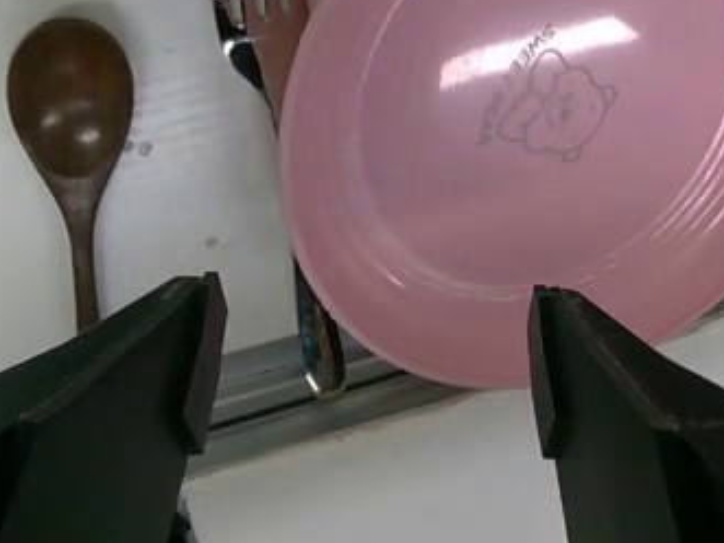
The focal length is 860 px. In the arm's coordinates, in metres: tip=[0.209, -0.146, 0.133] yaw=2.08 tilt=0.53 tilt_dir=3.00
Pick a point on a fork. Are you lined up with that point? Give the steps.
Fork: at (261, 38)
Spot straight below the gripper: (249, 82)
Gap right in the picture ≈ 0.005 m
Gap up in the picture ≈ 0.013 m
Picture right, in the arm's axes = (cos(yaw), sin(yaw)) = (cos(2.08), sin(2.08)) = (-0.487, 0.873)
Picture up, in the arm's axes = (-sin(yaw), cos(yaw)) = (-0.873, -0.487)
Move = gap right × picture right + gap up × picture up = 0.005 × (-0.487, 0.873) + 0.013 × (-0.873, -0.487) = (-0.014, -0.002) m
Goal = tip + move = (0.209, -0.146) + (-0.014, -0.002) = (0.195, -0.148) m
Length of the move = √((-0.014)² + (-0.002)²) = 0.014 m
Lined up (within 0.02 m)? 0.014 < 0.02, so yes
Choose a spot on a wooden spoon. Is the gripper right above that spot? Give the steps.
Wooden spoon: at (71, 75)
Spot straight below the gripper: (249, 82)
Gap right in the picture ≈ -0.047 m
Gap up in the picture ≈ 0.012 m
Picture right, in the arm's axes = (cos(yaw), sin(yaw)) = (cos(2.08), sin(2.08)) = (-0.487, 0.873)
Picture up, in the arm's axes = (-sin(yaw), cos(yaw)) = (-0.873, -0.487)
Move = gap right × picture right + gap up × picture up = -0.047 × (-0.487, 0.873) + 0.012 × (-0.873, -0.487) = (0.012, -0.047) m
Goal = tip + move = (0.209, -0.146) + (0.012, -0.047) = (0.221, -0.193) m
Length of the move = √(0.012² + (-0.047)²) = 0.049 m
Lined up (within 0.02 m)? 0.049 ≥ 0.02, so no
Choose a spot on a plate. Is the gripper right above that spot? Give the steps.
Plate: at (571, 66)
Spot straight below the gripper: (249, 82)
Gap right in the picture ≈ 0.107 m
Gap up in the picture ≈ -0.006 m
Picture right, in the arm's axes = (cos(yaw), sin(yaw)) = (cos(2.08), sin(2.08)) = (-0.487, 0.873)
Picture up, in the arm's axes = (-sin(yaw), cos(yaw)) = (-0.873, -0.487)
Move = gap right × picture right + gap up × picture up = 0.107 × (-0.487, 0.873) + (-0.006) × (-0.873, -0.487) = (-0.047, 0.096) m
Goal = tip + move = (0.209, -0.146) + (-0.047, 0.096) = (0.162, -0.050) m
Length of the move = √((-0.047)² + 0.096²) = 0.107 m
Lined up (within 0.02 m)? 0.107 ≥ 0.02, so no
